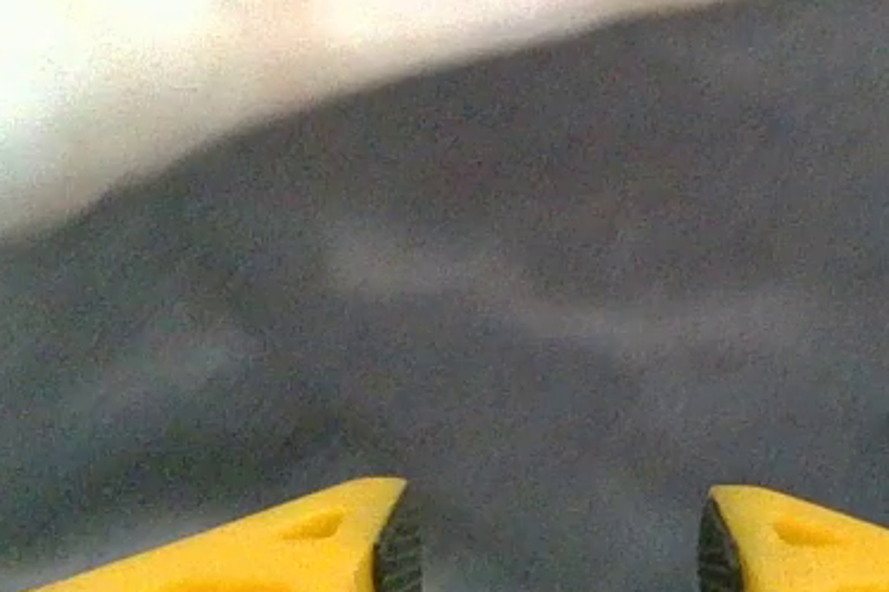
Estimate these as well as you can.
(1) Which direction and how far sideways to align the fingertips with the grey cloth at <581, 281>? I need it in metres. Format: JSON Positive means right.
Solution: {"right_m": 0.004}
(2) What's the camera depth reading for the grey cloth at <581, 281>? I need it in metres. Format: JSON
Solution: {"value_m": 0.192}
